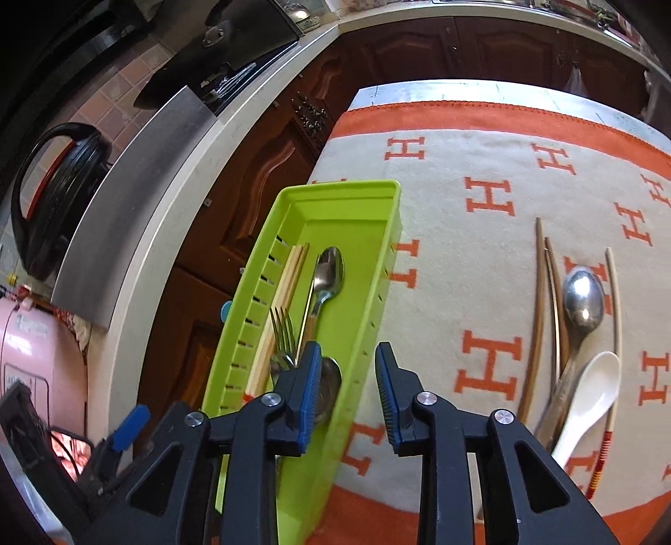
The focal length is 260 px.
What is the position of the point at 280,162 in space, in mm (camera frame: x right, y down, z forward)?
(-123, -233, 423)

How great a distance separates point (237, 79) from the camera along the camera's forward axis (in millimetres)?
426

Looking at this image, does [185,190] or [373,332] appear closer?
[373,332]

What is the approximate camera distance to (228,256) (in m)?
0.35

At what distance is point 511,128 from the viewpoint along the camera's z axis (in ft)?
0.71

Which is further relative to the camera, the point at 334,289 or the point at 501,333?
the point at 334,289

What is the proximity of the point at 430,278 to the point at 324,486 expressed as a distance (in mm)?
175

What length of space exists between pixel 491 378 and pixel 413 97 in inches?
15.24

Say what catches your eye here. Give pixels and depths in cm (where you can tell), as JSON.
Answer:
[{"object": "metal spoon", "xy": [583, 297]}, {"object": "pale chopstick", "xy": [617, 318]}, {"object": "H-patterned cloth", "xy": [482, 138], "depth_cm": 22.6}, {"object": "white spoon", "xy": [591, 390]}]

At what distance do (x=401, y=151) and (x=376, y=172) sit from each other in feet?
0.14

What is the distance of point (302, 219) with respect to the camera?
0.842ft

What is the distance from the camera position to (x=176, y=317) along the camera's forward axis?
0.27 m

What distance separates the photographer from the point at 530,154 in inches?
7.73

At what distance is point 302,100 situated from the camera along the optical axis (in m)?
0.44

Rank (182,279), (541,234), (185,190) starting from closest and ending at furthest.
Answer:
(541,234)
(185,190)
(182,279)

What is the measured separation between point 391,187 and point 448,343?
125 mm

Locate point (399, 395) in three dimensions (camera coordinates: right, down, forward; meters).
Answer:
(0.018, 0.037, 0.082)

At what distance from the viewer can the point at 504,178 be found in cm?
20.0
